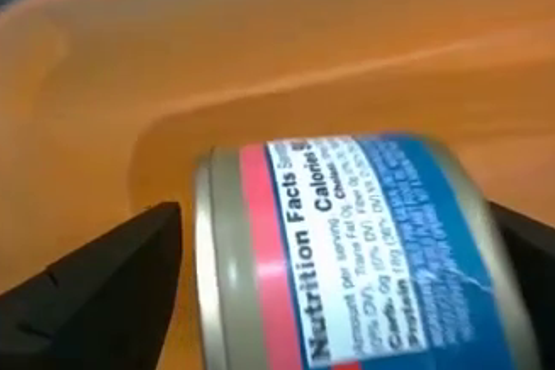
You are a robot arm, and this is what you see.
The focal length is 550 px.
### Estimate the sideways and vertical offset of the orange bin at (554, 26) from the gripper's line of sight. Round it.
Right 0.07 metres; up 0.03 metres.

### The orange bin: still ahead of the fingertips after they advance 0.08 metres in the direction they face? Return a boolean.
False

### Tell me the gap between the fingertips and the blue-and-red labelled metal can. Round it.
0.04 metres.

